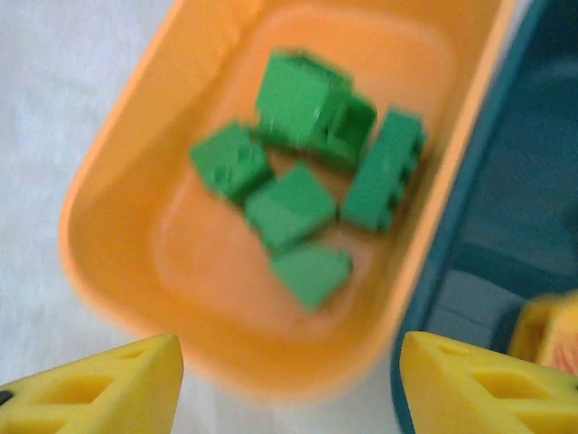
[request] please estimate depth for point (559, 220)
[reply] 183mm
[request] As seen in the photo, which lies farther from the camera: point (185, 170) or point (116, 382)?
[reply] Point (185, 170)
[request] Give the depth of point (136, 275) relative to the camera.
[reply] 203mm
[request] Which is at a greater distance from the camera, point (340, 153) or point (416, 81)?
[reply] Point (416, 81)
